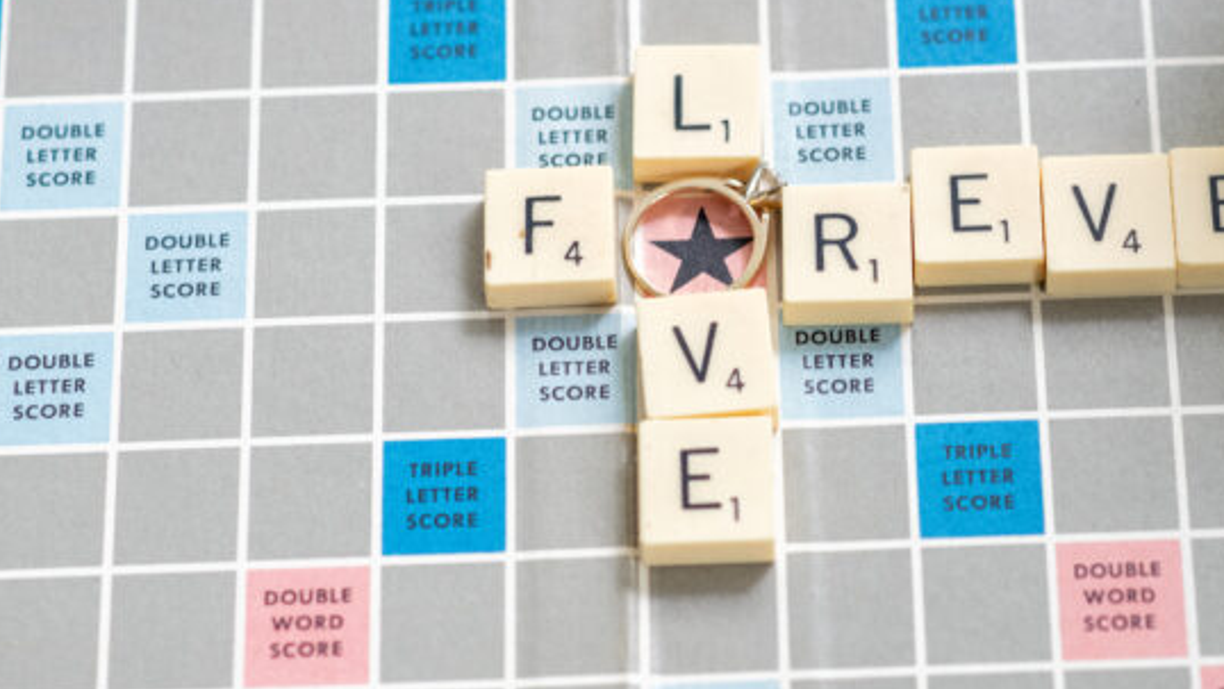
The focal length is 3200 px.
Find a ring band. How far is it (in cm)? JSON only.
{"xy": [701, 189], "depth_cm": 46.8}
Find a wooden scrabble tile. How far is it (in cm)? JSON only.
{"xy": [706, 492], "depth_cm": 44.6}
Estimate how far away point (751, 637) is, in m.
0.445
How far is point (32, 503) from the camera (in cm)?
45.1
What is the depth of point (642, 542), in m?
0.446
